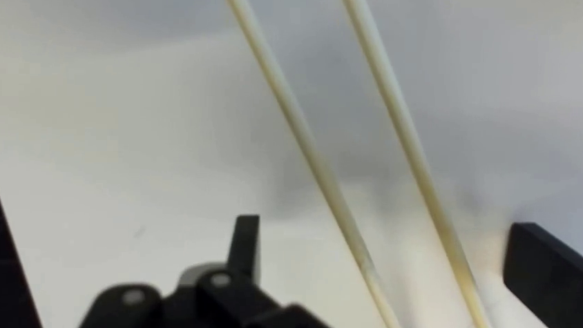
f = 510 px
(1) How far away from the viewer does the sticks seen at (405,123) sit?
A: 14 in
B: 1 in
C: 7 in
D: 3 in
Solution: C: 7 in
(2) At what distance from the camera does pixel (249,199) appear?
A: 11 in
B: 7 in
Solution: B: 7 in
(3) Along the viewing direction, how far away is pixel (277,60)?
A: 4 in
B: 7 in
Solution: B: 7 in
